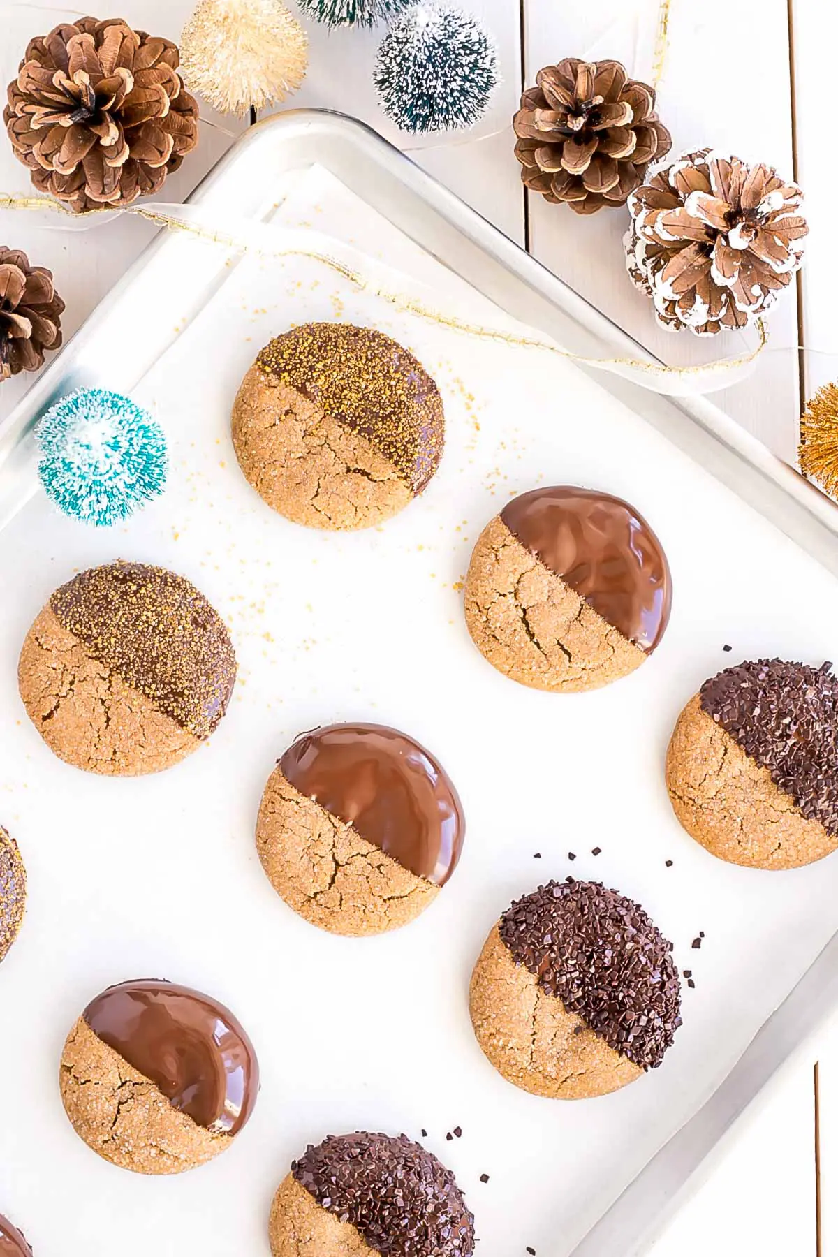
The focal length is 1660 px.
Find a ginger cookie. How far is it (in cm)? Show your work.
Location: (126, 670)
Opposite edges: (40, 733), (211, 607)
Apparent size = √((211 - 40)² + (733 - 607)²) = 212 px
True size ≈ 5.5 cm
Depth = focal length × true size / apparent size = 1660 × 5.5 / 212 = 43.1 cm
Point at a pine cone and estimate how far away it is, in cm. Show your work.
Location: (714, 240)
Opposite edges: (653, 302), (779, 176)
Apparent size = √((779 - 653)² + (302 - 176)²) = 178 px
True size ≈ 4.5 cm
Depth = focal length × true size / apparent size = 1660 × 4.5 / 178 = 42.0 cm
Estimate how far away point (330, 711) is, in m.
0.444
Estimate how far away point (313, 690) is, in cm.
44.4
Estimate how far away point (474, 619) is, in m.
0.439
